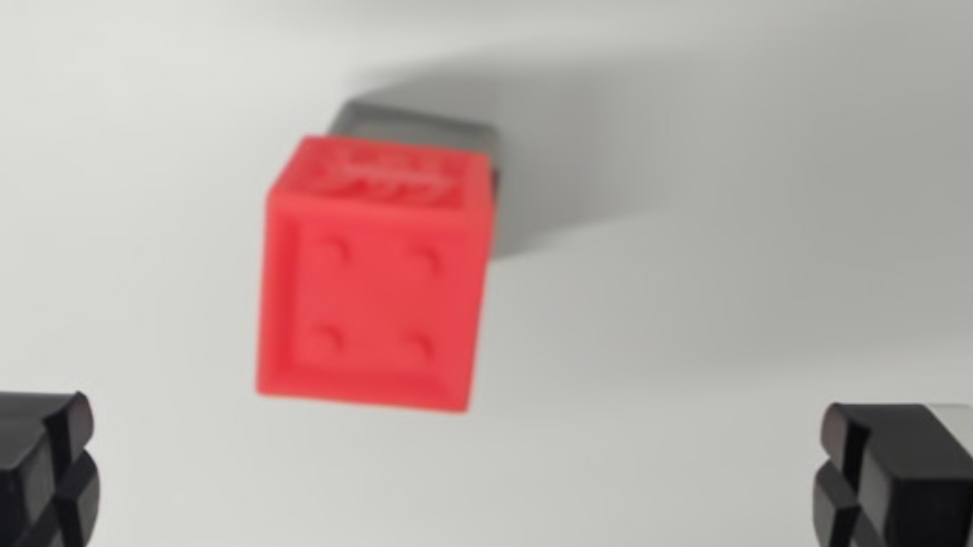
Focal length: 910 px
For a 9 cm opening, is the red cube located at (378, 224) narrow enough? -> Yes
